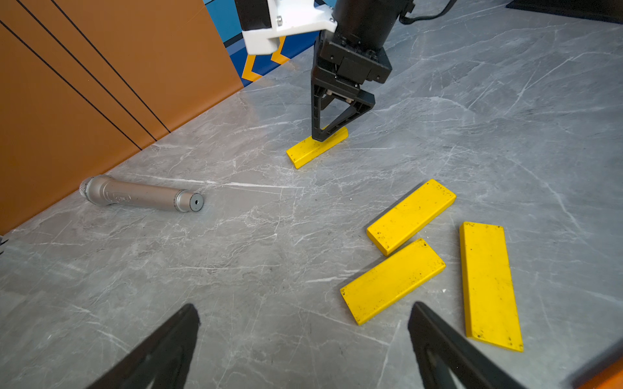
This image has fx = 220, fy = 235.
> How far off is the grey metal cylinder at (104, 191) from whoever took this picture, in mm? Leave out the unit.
349
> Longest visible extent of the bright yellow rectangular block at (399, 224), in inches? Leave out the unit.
3.7
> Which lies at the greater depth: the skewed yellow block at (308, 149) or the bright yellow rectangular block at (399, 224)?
skewed yellow block
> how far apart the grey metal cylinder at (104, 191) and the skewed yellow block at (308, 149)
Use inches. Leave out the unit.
13.1
